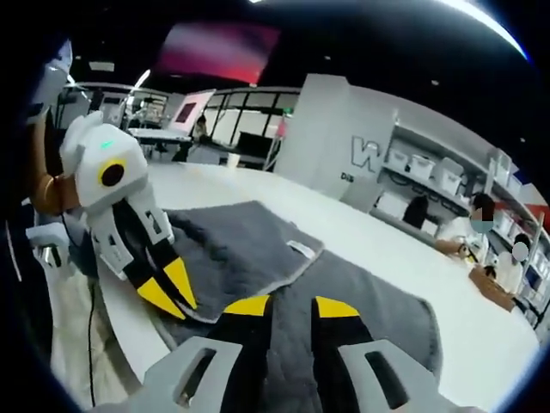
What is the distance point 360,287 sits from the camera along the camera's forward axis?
27.5 centimetres

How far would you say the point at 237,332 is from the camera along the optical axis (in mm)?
63

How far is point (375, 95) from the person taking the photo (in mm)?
2121

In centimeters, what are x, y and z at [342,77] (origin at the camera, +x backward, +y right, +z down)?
(-228.1, 96.8, -224.9)

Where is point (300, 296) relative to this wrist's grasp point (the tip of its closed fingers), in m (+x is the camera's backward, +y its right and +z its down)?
(-0.093, 0.010, 0.053)

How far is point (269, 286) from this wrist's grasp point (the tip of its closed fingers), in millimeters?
83

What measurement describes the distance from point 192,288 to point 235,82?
80.8cm

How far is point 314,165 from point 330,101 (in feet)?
3.704

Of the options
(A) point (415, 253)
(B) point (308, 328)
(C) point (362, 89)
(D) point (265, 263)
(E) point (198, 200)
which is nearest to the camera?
(B) point (308, 328)

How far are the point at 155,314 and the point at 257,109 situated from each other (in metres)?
4.497

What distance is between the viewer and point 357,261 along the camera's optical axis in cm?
37.3

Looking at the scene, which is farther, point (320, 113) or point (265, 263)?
point (320, 113)

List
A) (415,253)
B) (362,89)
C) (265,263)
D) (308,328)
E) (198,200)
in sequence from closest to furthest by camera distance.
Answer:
(308,328) < (265,263) < (198,200) < (415,253) < (362,89)

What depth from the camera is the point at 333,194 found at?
2.700m

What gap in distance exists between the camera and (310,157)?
9.068 feet

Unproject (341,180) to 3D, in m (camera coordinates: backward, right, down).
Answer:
(-2.609, 0.865, -0.504)

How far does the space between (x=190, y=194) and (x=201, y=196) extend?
0.031m

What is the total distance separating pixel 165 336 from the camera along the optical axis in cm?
10.6

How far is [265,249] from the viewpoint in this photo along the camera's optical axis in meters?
0.291

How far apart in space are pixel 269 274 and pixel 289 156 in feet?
9.456

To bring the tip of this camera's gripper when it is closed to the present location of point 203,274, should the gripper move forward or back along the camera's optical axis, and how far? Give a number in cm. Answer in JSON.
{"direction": "forward", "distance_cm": 6.4}

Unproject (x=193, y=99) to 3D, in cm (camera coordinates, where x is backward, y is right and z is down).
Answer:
(-69.6, -45.1, -57.2)

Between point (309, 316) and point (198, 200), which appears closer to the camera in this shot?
point (309, 316)

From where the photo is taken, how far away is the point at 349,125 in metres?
2.405

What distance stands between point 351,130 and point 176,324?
288.2 centimetres

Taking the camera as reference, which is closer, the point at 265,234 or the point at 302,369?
the point at 302,369

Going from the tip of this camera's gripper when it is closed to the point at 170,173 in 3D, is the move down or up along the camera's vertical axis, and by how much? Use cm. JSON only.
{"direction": "up", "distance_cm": 20.2}
